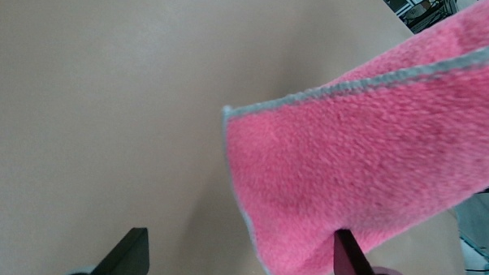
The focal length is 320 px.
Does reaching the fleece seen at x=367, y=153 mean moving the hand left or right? right
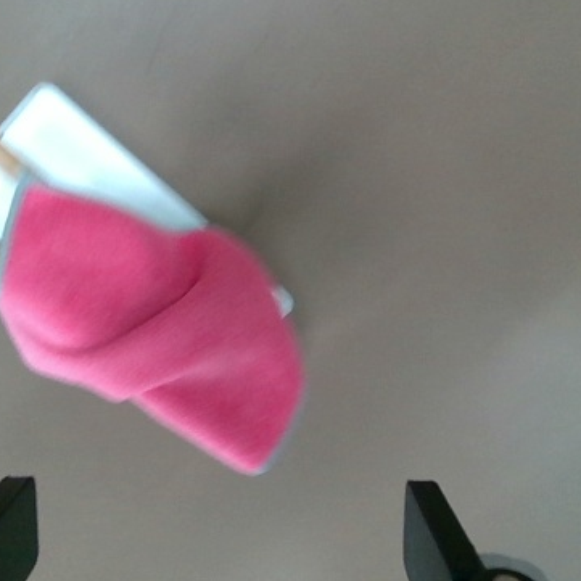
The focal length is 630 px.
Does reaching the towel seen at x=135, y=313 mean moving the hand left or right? left
